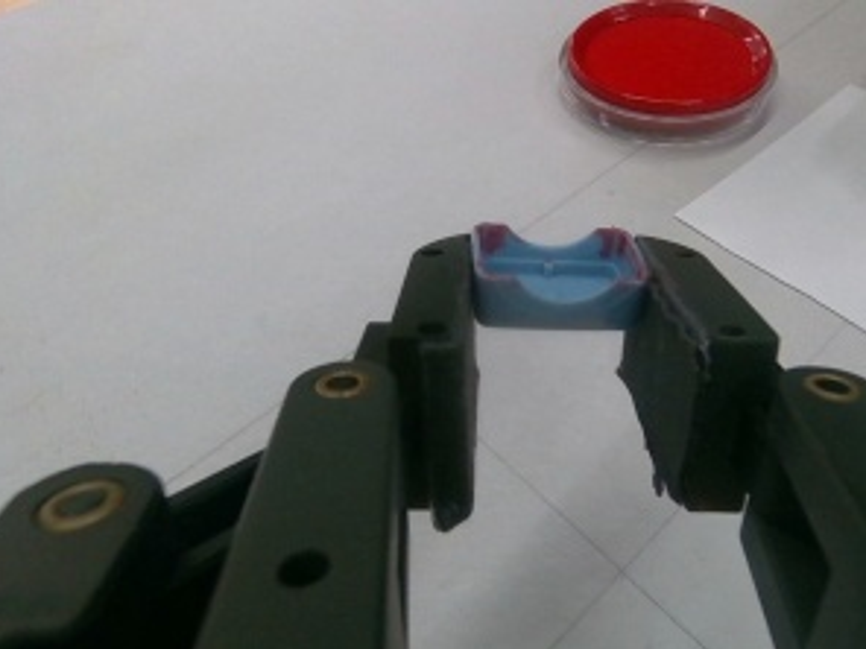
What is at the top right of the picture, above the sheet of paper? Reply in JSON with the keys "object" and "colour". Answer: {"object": "shallow round dish with a clear rim", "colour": "red"}
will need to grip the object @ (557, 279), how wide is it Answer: 0.4 inches
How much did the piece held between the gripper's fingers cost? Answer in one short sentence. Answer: The photo doesn't show what it cost, so I can't tell.
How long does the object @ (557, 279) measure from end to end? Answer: 0.9 inches
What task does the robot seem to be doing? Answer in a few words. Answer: Gripping a small blue plastic piece
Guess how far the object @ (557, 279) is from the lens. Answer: 3.3 inches
